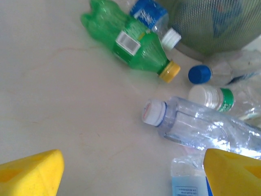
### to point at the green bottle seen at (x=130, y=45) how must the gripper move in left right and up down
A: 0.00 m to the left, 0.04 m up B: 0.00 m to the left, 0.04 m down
A

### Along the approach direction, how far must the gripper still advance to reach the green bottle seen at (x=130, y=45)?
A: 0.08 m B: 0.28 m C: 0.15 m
C

